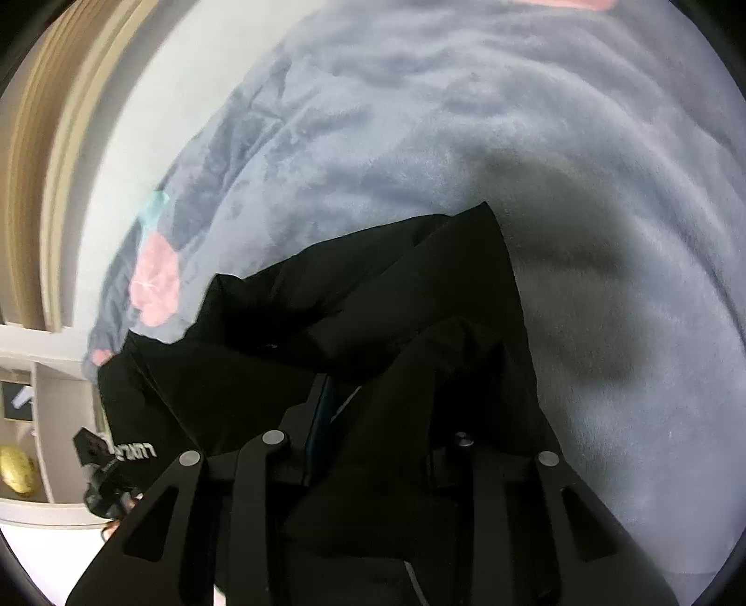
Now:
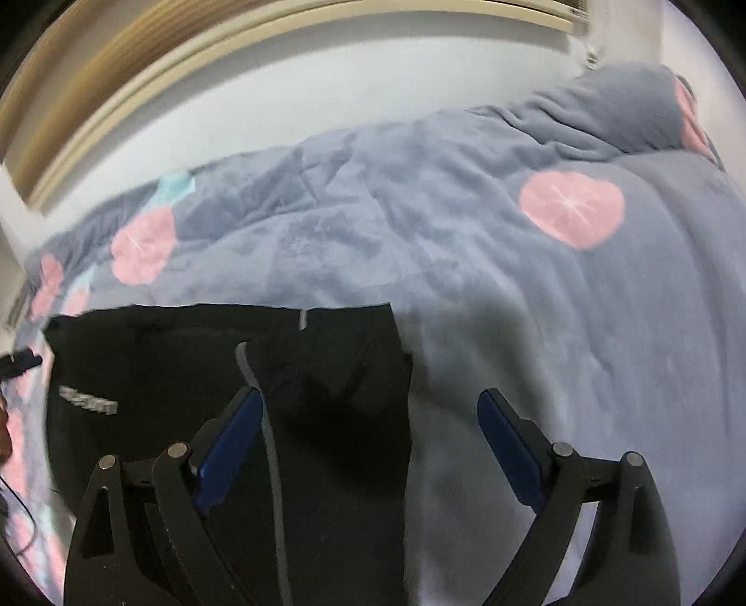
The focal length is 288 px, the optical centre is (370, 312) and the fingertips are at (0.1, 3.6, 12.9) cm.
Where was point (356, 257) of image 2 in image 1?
[349, 135]
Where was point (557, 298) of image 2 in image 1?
[623, 67]
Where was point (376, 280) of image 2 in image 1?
[387, 145]
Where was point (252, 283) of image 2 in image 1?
[254, 239]
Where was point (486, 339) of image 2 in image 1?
[570, 141]
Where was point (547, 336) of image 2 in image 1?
[640, 116]
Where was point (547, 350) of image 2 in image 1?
[651, 133]
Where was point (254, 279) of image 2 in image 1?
[254, 233]
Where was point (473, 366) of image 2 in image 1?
[573, 181]
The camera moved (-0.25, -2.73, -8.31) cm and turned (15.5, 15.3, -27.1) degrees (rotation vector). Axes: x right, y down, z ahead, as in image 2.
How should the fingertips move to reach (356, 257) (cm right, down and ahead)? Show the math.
In image 1: (349, 135)
Lens distortion: too large to triangulate
Depth ~ 29.8 cm
Right of the camera = (x - centre x) * depth / focal length = (356 - 370) * 29.8 / 288 = -1.4 cm
Down from the camera = (y - centre y) * depth / focal length = (257 - 312) * 29.8 / 288 = -5.7 cm
From the fingertips = (right, down, depth) - fingertips = (-1.4, -5.7, 29.8) - (0.1, 3.6, 12.9) = (-1.5, -9.3, 16.9) cm
Between the fingers? no
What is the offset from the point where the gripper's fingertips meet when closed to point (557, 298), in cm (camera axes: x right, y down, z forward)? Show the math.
In image 1: (623, 67)
Lens distortion: too large to triangulate
Depth ~ 21.7 cm
Right of the camera ~ 16.6 cm
Down from the camera ~ -1.3 cm
From the fingertips = (right, down, depth) - fingertips = (16.6, -1.3, 21.7) - (0.1, 3.6, 12.9) = (16.5, -4.9, 8.8) cm
Between the fingers? no
